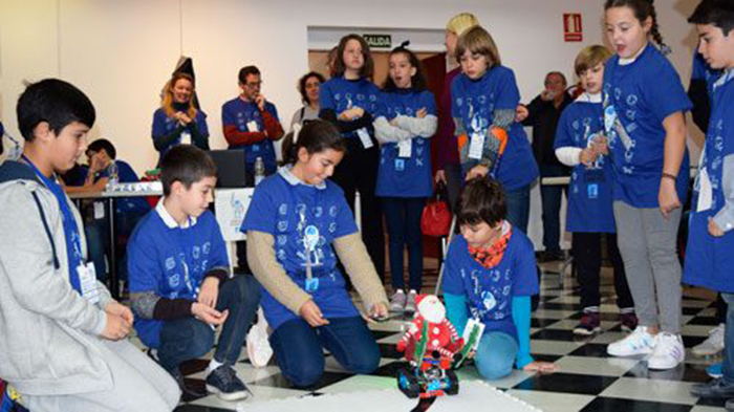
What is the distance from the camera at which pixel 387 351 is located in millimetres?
3240

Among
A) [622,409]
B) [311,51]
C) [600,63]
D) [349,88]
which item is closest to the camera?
[622,409]

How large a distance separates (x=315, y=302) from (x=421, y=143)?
1708 mm

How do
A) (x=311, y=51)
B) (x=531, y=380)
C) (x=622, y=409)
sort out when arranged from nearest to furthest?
(x=622, y=409) < (x=531, y=380) < (x=311, y=51)

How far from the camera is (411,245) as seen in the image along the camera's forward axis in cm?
436

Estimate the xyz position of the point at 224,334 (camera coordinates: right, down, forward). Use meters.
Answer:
(-0.46, 0.42, 2.65)

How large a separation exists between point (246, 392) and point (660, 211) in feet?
5.10

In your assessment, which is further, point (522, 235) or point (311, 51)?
point (311, 51)

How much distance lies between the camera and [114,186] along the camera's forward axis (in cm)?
416

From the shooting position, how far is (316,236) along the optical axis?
9.66ft

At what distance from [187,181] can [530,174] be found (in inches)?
64.5

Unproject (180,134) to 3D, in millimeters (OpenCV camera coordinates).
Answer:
(-1130, -433, 4961)

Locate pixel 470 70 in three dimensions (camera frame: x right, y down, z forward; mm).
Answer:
(446, -584, 3525)

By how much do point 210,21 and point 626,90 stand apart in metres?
4.62

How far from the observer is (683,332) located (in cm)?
339

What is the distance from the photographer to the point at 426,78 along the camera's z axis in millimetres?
4535

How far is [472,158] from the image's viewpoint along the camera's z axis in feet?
11.6

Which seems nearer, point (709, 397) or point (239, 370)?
point (709, 397)

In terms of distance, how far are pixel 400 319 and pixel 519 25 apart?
14.9 feet

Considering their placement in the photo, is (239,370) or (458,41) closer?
(239,370)

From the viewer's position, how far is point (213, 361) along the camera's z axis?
8.75 ft

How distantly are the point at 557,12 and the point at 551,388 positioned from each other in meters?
5.97

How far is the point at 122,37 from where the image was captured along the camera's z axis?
6629 mm
